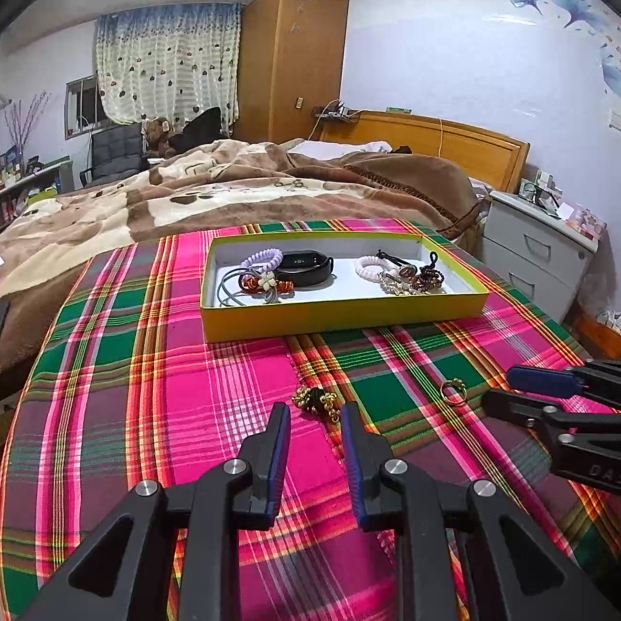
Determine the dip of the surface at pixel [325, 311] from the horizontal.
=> About 89 deg.
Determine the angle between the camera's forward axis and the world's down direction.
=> About 55 deg.
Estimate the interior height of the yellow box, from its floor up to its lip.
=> About 1.2 inches.
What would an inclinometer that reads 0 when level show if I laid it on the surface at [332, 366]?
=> About 0 deg.
